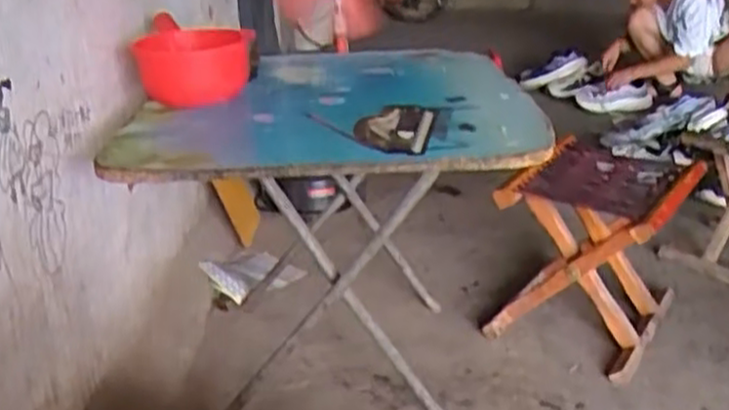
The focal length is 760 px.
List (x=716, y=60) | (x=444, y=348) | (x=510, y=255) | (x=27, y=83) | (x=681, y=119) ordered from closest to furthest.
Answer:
(x=27, y=83) → (x=444, y=348) → (x=510, y=255) → (x=681, y=119) → (x=716, y=60)

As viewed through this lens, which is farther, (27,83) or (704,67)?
(704,67)

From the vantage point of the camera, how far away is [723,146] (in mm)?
1560

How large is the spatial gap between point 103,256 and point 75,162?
0.16m

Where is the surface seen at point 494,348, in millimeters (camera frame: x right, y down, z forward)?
(228, 252, 1342)

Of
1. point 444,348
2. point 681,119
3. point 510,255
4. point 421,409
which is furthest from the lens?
point 681,119

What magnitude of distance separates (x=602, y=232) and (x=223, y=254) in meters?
0.80

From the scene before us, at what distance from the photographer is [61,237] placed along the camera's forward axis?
3.291 ft

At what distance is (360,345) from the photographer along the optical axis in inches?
52.31

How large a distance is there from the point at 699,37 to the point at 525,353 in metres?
1.78

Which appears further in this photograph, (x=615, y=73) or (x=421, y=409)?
(x=615, y=73)

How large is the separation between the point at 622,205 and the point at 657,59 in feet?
5.40

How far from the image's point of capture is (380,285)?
4.828 ft

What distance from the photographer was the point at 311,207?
73.19 inches

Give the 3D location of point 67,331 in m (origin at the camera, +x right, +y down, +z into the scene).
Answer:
(-0.394, 0.168, 1.014)

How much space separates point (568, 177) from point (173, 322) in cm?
74.9

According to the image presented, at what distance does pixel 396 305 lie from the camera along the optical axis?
148.0cm

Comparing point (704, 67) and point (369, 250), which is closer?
point (369, 250)

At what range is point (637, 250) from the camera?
5.448 feet

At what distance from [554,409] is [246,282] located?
67.3cm

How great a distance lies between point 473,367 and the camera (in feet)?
4.25

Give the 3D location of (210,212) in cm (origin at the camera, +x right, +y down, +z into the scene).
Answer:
(-33.6, 1.6, 166.5)

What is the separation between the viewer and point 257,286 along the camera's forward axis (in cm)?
158.5
